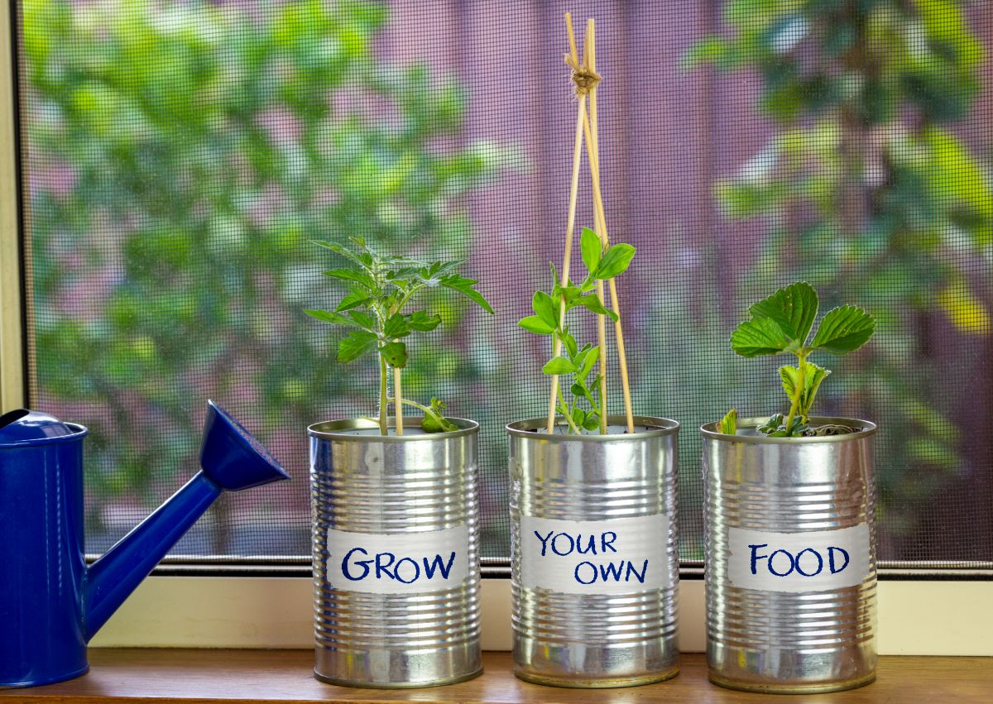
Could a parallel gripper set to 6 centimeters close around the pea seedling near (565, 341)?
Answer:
Yes.
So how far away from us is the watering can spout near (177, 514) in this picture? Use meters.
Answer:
0.755 meters.
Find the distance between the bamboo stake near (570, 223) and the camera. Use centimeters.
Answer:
74.0 centimeters.
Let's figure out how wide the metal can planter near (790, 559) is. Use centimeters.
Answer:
7.0 centimeters.
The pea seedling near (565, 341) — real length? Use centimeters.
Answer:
8.7 centimeters.
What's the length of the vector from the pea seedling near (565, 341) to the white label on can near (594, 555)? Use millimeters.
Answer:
92 millimeters.
